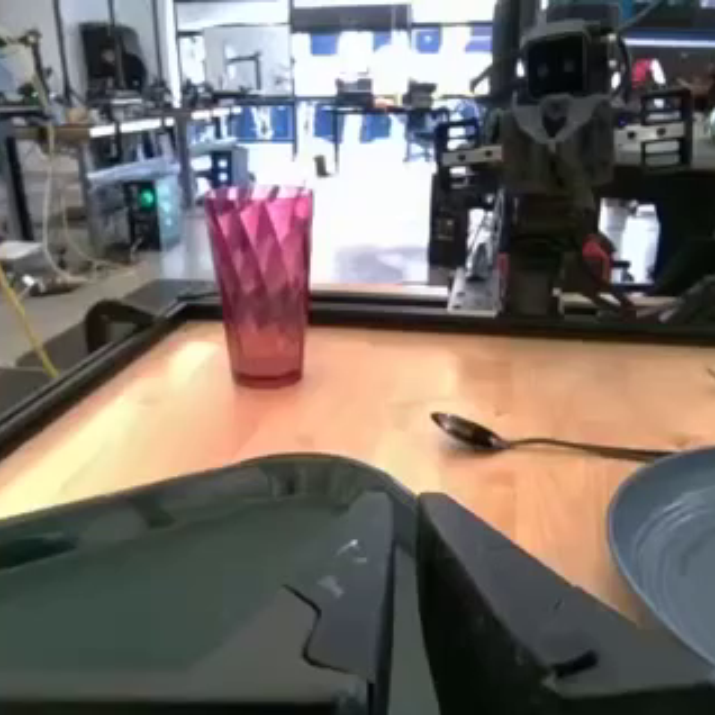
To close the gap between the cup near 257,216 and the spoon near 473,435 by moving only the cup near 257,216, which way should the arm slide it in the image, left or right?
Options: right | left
right
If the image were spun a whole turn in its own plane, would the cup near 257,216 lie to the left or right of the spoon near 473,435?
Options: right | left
left
